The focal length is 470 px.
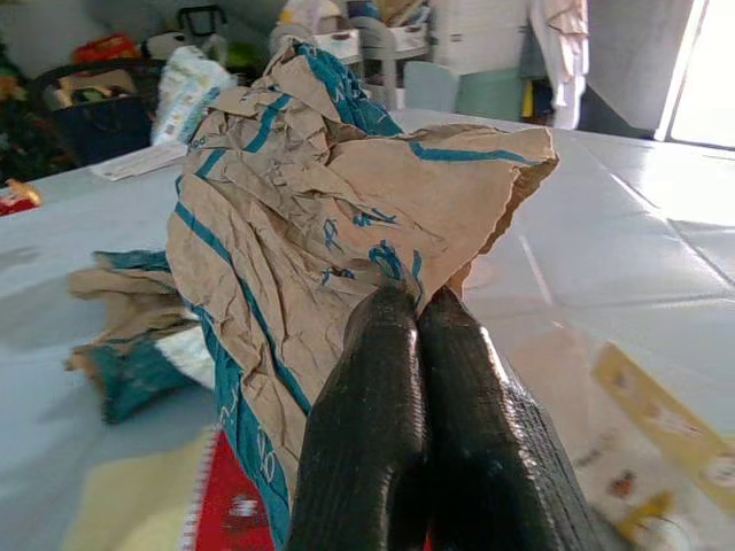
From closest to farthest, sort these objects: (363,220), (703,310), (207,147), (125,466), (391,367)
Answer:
(391,367) → (363,220) → (207,147) → (125,466) → (703,310)

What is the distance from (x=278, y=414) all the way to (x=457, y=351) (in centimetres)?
5.4

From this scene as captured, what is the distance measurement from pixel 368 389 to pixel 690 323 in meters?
0.25

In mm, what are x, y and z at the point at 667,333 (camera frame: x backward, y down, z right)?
(-236, 33, 153)

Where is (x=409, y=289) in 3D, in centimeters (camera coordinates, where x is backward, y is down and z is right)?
(-9.8, 0.4, 0.9)

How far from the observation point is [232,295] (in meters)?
0.12

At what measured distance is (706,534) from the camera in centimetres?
13.7

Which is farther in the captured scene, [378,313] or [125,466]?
[125,466]

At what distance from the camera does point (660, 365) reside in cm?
21.2

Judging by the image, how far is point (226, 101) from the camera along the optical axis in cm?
15.7

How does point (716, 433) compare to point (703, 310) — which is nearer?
point (716, 433)

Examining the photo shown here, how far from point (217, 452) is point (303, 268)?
0.09 meters

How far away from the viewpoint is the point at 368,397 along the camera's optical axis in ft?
0.20

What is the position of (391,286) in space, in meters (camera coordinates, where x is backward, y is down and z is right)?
(-0.099, 0.004, 0.005)

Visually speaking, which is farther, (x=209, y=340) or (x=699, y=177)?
(x=699, y=177)

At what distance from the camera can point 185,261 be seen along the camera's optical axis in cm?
13.6

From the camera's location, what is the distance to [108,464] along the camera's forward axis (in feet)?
0.62

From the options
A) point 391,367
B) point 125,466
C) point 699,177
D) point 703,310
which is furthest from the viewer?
point 699,177

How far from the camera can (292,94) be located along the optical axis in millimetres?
149

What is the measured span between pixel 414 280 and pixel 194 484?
12.4 centimetres

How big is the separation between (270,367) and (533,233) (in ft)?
0.91

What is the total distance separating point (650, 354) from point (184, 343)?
0.22m

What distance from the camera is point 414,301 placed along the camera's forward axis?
0.303 ft
